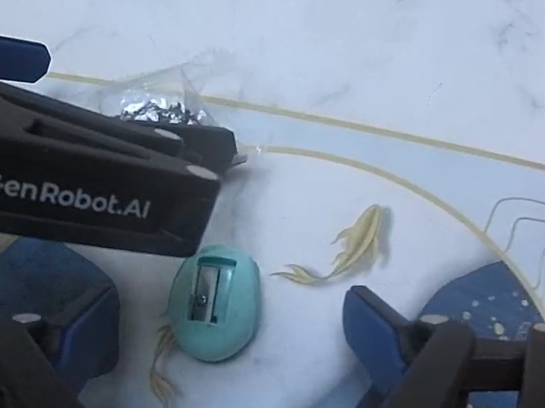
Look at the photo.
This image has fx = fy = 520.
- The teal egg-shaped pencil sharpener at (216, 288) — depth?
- The camera is 16.9 centimeters from the teal egg-shaped pencil sharpener at (216, 288).
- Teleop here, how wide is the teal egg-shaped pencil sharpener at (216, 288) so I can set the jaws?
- About 3.0 centimeters.
